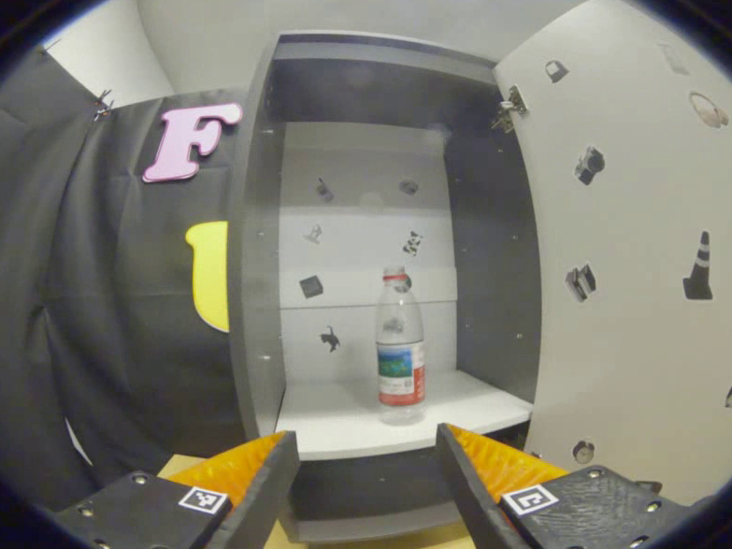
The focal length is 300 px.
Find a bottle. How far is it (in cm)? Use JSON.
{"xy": [399, 318], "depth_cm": 35.9}
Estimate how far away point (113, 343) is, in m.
0.557
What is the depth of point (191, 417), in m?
0.596
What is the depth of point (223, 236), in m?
0.668
